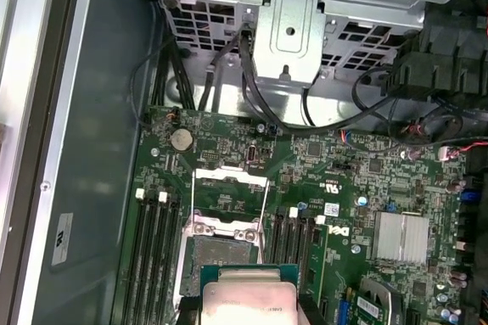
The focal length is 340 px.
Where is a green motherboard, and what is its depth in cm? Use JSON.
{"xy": [322, 201], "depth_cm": 30.9}
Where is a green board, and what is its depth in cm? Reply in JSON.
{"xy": [316, 171], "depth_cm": 31.1}
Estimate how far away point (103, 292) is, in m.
0.29
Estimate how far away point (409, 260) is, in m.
0.29
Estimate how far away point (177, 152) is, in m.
0.31
